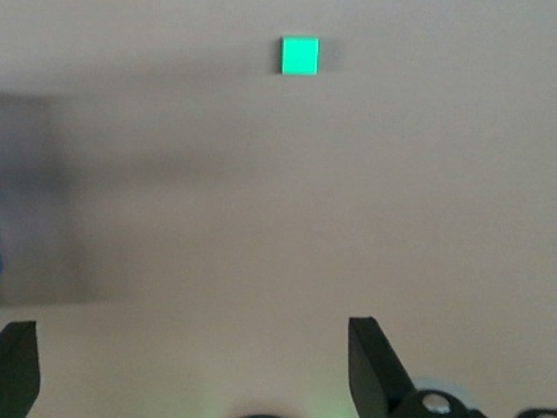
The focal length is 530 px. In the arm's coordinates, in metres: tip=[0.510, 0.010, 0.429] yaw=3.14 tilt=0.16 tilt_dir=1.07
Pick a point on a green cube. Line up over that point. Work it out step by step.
Green cube: pixel (299, 48)
Going straight down, the gripper lands at: (244, 91)
Gap right in the image ≈ 0.059 m
Gap up in the image ≈ 0.048 m
Image right, in the arm's axes = (cos(yaw), sin(yaw)) = (cos(3.14), sin(3.14)) = (-1.000, 0.002)
Image up, in the arm's axes = (-sin(yaw), cos(yaw)) = (-0.002, -1.000)
Move = gap right * image right + gap up * image up = 0.059 * (-1.000, 0.002) + 0.048 * (-0.002, -1.000) = (-0.059, -0.048) m
New position = tip + move = (0.510, 0.010) + (-0.059, -0.048) = (0.451, -0.038) m
Distance to move = sqrt((-0.059)^2 + (-0.048)^2) = 0.076 m
Already lined up (within 0.02 m)? 0.076 >= 0.02, so no
